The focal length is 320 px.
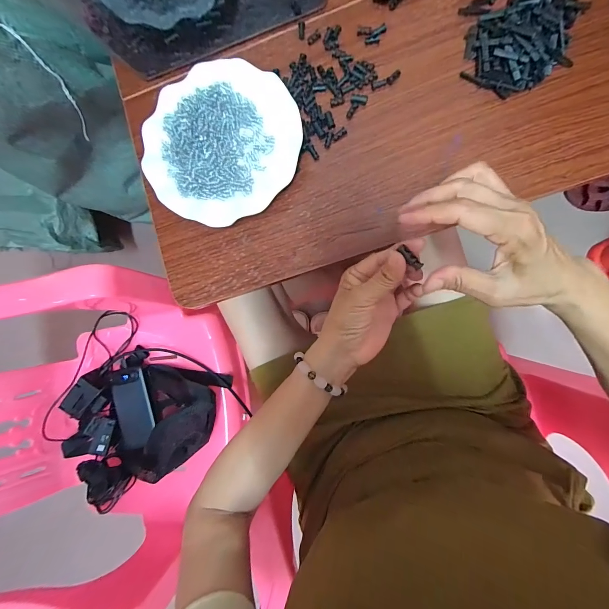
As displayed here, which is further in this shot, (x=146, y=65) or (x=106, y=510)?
(x=106, y=510)

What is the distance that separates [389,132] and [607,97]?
21.6 cm

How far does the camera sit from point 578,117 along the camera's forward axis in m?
0.327

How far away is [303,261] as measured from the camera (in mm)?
364

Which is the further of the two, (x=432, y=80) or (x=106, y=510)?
(x=106, y=510)

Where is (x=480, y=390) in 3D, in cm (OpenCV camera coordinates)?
(23.0, 11.3, 41.7)

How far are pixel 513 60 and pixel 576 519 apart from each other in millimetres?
418

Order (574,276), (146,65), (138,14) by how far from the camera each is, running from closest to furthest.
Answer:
1. (574,276)
2. (138,14)
3. (146,65)

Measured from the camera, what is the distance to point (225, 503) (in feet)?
1.046

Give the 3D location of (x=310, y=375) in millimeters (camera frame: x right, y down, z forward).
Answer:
(5, 67, 303)

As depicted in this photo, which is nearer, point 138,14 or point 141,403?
point 138,14

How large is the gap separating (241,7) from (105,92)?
0.236 m

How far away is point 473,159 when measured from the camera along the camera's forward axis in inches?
13.45

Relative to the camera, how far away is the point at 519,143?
337mm

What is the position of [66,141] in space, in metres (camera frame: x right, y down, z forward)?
(-0.389, -0.267, 0.522)

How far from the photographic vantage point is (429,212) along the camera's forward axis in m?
0.243

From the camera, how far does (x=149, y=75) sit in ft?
1.266

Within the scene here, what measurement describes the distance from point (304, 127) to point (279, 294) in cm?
26.4

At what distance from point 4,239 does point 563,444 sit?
1093mm

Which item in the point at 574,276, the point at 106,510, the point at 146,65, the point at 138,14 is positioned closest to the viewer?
the point at 574,276

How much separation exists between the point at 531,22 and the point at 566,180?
0.164 m

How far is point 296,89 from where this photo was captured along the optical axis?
0.369 metres

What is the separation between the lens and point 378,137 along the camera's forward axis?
35.7 centimetres
